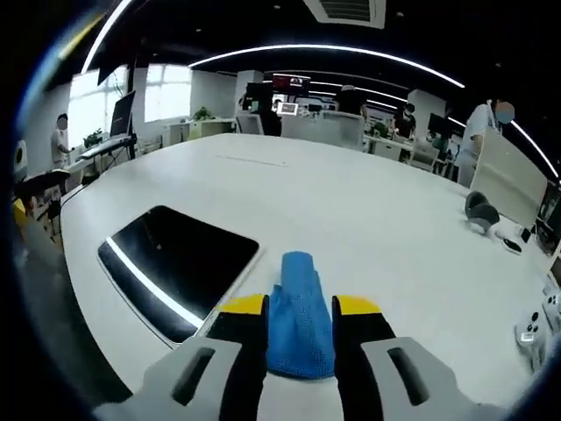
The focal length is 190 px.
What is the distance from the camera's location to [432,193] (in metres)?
0.51

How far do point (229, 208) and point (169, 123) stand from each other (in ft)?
17.95

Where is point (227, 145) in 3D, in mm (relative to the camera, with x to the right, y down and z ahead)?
(-308, -325, 817)

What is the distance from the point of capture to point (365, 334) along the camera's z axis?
0.06m

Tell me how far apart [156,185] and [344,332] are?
487 millimetres

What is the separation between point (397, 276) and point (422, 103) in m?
5.84

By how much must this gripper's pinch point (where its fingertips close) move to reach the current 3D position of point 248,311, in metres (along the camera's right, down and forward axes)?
(-0.032, -0.006, -0.048)

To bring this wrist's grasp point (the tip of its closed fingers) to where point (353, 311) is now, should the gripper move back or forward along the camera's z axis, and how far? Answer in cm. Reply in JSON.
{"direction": "back", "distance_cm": 5.0}

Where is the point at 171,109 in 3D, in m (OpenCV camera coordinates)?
(-3.482, -3.000, 3.916)

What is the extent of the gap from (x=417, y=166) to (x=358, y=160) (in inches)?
94.47

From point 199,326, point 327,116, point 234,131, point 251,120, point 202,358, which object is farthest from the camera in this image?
point 234,131

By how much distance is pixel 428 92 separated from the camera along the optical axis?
349.5cm

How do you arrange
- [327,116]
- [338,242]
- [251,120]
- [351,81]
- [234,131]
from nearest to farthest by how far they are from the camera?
[338,242] → [327,116] → [251,120] → [234,131] → [351,81]

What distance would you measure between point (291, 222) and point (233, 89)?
752.8 centimetres

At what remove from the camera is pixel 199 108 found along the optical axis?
15.607 ft

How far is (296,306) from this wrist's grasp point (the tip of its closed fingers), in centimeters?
1.7

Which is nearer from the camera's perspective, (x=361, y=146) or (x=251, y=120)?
(x=361, y=146)

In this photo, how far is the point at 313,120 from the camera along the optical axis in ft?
3.90

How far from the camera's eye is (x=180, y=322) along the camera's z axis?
11.8 cm

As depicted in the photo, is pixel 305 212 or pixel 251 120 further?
pixel 251 120

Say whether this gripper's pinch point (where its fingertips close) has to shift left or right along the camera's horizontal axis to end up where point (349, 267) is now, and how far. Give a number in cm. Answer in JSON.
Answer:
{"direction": "right", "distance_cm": 5.9}

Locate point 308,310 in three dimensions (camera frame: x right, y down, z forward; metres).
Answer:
(0.013, 0.073, 0.123)

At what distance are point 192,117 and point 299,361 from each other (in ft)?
20.05

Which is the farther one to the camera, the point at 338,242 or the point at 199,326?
the point at 338,242

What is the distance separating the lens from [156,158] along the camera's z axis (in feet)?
1.99

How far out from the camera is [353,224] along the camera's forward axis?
0.29 m

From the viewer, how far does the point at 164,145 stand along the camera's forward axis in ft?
12.66
